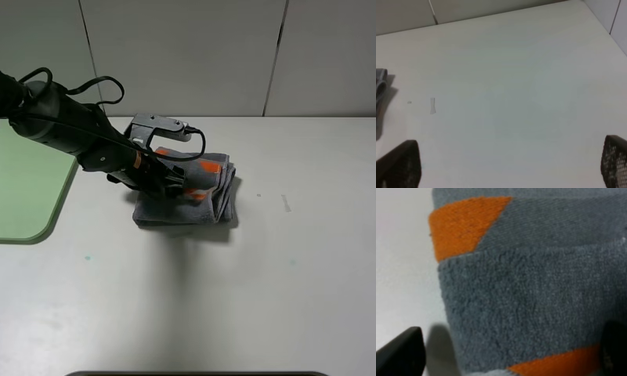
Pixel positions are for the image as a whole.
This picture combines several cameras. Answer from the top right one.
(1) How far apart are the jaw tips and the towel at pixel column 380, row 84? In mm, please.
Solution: 449 mm
